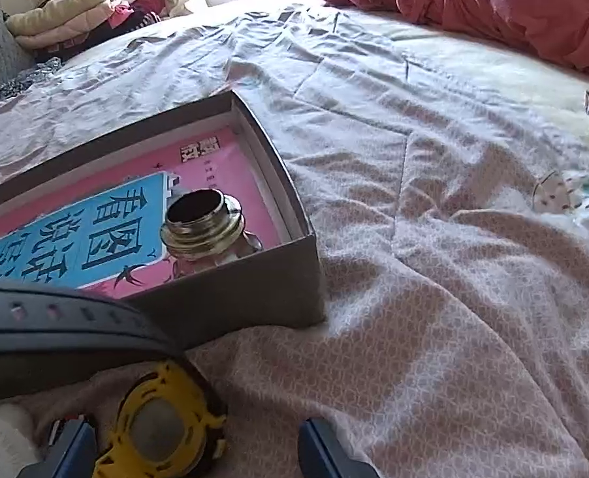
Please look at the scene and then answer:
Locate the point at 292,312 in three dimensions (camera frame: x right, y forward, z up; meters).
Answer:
(0.000, 0.154, -0.028)

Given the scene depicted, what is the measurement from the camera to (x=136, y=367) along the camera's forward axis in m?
0.15

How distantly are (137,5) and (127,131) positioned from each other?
1913 mm

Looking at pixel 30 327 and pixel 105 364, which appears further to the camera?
pixel 105 364

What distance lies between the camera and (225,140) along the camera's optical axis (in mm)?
303

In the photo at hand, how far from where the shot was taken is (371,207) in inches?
8.62

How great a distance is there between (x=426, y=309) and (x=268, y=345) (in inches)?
2.43

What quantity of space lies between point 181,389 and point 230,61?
18.72 inches

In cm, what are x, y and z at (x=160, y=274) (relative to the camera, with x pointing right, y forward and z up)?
(-6.5, 18.8, -1.7)

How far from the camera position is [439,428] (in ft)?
0.37

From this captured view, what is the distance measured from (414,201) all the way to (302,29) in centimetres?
53.7

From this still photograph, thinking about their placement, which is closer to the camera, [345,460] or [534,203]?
[345,460]

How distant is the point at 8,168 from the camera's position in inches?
17.46

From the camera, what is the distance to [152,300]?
0.13 meters

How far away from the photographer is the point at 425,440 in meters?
0.11

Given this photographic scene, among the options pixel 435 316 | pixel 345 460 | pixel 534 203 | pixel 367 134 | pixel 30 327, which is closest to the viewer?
pixel 30 327

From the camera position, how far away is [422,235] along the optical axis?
19.6 cm

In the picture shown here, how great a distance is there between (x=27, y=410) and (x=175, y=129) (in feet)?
0.82

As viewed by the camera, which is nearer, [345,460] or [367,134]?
[345,460]

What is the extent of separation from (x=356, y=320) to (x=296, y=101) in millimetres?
270

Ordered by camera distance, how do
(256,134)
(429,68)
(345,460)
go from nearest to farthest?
1. (345,460)
2. (256,134)
3. (429,68)

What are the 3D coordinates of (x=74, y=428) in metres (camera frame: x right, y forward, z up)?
(-0.060, 0.089, -0.052)

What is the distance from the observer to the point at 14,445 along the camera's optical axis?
0.367ft
